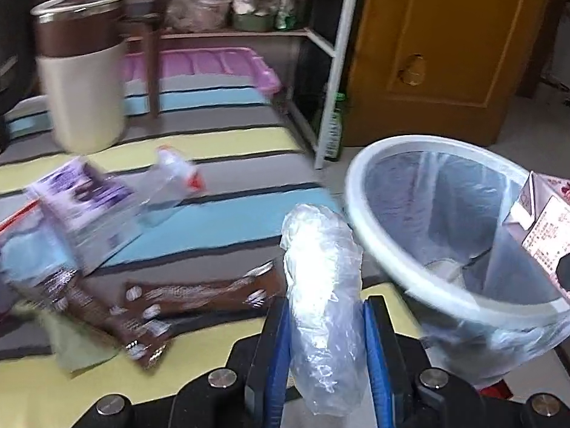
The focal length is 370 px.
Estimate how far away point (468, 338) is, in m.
0.23
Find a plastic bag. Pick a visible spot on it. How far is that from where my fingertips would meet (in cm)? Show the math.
Where the fingertips would meet: pixel (329, 306), depth: about 13.1 cm
Plastic bag: pixel (322, 260), depth: about 12.0 cm
Forward = object depth - fingertip depth = 12.0 - 13.1 = -1.1 cm
Right of the fingertips: about -0.2 cm
Down from the fingertips: about -1.8 cm
Distance = sqrt(forward^2 + right^2 + down^2) = sqrt((-1.1)^2 + (-0.2)^2 + (-1.8)^2) = 2.1 cm
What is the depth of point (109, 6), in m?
0.22
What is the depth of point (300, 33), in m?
1.16
